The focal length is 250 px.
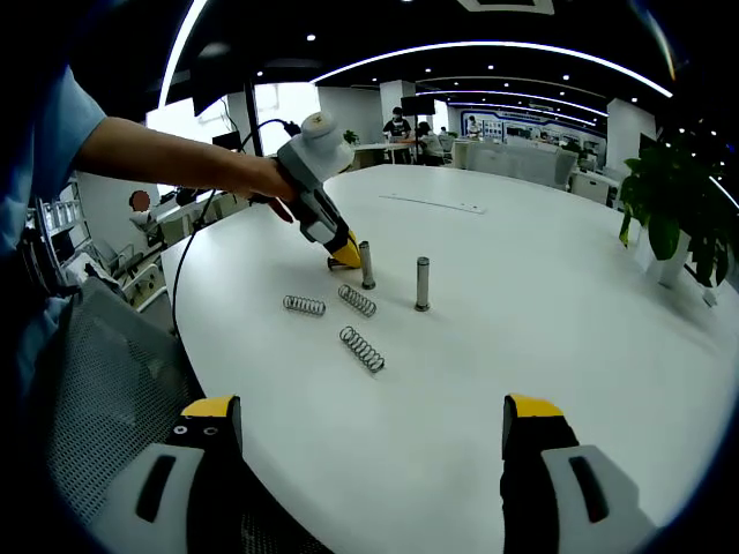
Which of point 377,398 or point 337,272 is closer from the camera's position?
point 377,398

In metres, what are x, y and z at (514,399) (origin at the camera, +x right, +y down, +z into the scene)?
(0.056, 0.045, 0.077)

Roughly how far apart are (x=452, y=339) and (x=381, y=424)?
102 millimetres

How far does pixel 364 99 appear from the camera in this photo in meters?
4.76

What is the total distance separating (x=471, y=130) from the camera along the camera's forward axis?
5.45 metres

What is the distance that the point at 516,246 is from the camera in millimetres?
353

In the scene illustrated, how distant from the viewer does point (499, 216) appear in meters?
0.47

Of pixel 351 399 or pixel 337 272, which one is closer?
pixel 351 399

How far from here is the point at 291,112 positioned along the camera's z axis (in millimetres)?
3800

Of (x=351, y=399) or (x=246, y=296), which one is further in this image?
(x=246, y=296)

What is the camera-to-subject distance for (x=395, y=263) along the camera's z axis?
338 mm

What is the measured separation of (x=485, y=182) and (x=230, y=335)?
89.0 cm

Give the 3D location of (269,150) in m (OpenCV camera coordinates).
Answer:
(-2.007, -2.606, 3.861)

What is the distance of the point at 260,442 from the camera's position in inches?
5.58

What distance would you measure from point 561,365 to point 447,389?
116mm

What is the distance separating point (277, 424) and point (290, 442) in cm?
2.0

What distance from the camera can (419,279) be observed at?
0.773ft
